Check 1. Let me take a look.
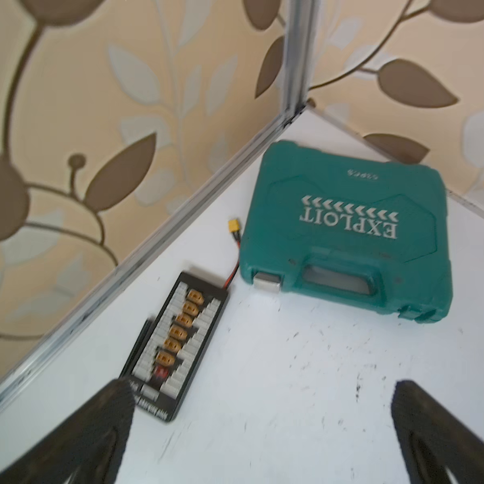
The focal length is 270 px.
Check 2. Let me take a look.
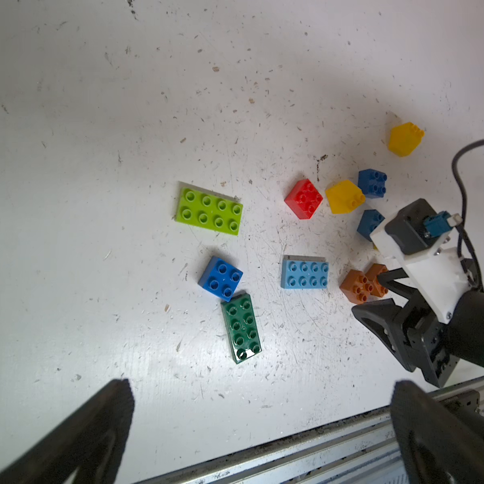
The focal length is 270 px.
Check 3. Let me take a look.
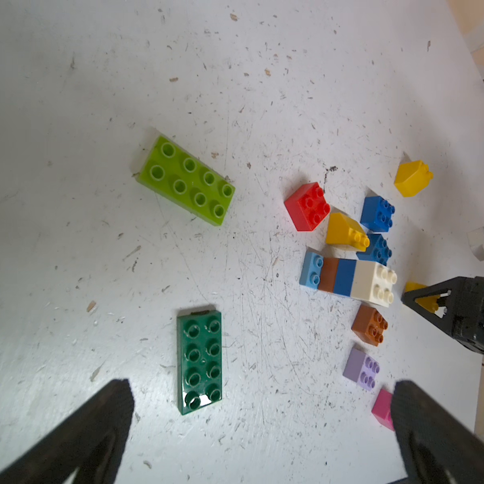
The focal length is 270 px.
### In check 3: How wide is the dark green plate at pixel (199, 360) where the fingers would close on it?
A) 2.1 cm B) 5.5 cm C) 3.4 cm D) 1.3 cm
C)

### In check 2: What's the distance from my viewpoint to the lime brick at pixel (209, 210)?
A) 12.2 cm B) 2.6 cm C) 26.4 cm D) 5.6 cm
C)

